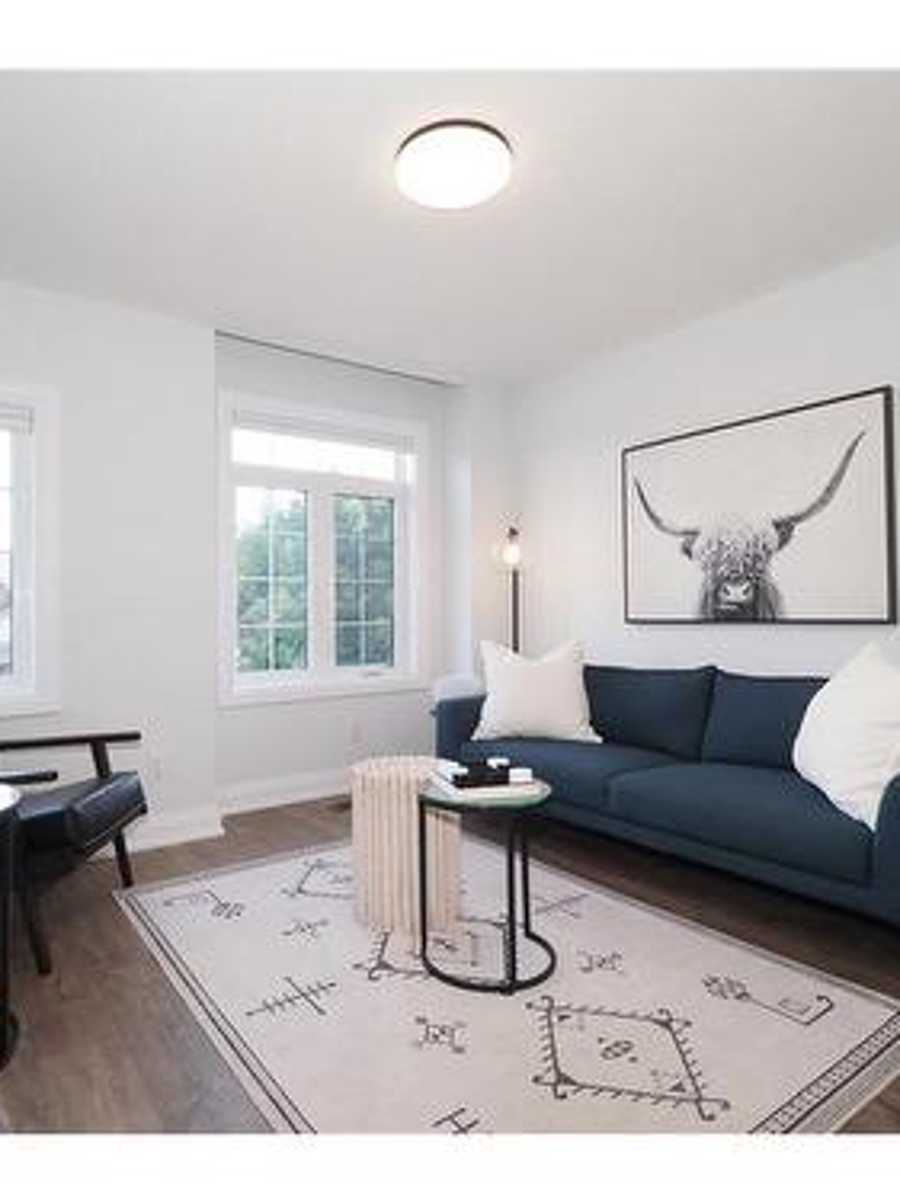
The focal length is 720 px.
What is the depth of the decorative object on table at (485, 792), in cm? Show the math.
Edges: (429, 778), (548, 789)
Physical size ≈ 36.5 cm
Size in the image = sqrt((548 - 429)^2 + (789 - 778)^2) = 120 px
Distance = focal length * physical size / size in the image = 720 * 36.5 / 120 = 219.0 cm
